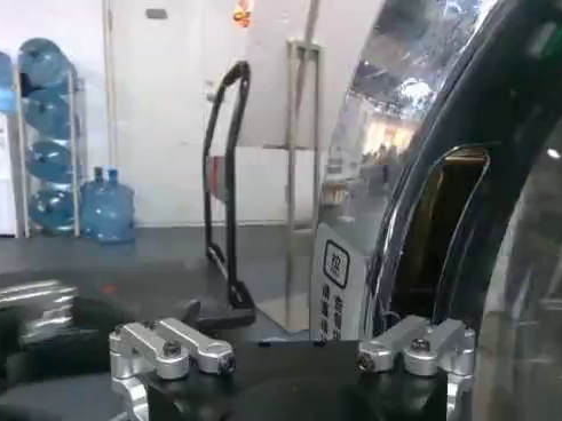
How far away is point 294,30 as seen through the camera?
129.3cm

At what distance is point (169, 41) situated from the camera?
2944 mm

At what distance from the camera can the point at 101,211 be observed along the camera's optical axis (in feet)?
8.240

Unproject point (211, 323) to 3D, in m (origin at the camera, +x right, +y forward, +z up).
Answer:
(-0.185, 0.987, -0.297)

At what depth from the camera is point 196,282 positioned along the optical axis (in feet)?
4.143

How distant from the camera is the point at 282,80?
52.47 inches

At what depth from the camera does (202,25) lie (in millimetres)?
2981

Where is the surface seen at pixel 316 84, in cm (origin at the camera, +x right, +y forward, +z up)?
(12.7, 139.3, 45.9)

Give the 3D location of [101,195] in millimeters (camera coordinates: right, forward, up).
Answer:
(-1220, 2521, 104)

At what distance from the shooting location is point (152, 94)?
2.962m

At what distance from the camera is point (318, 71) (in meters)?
1.379

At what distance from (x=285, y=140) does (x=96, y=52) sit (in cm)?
219.5

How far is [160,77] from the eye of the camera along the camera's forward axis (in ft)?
9.714
